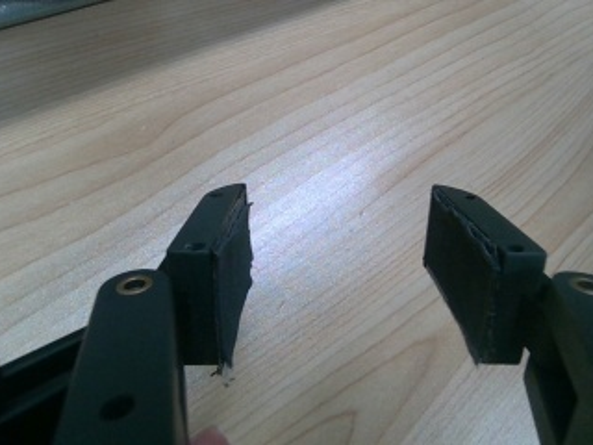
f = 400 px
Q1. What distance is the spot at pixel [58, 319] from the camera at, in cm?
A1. about 12.6 centimeters

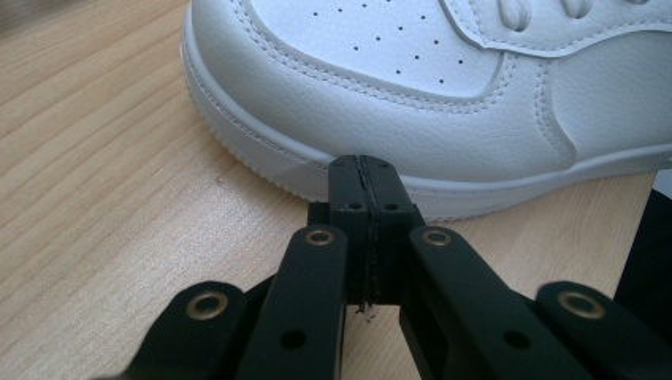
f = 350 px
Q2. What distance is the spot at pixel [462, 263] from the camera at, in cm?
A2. about 6.6 centimeters

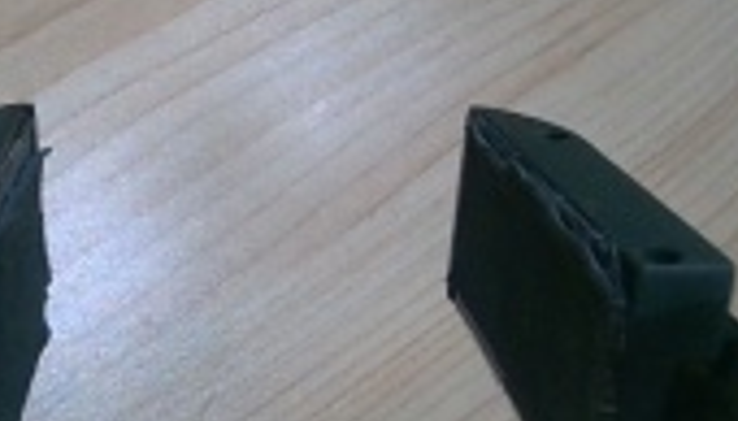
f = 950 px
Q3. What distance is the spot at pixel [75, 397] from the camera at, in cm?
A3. about 14.2 centimeters

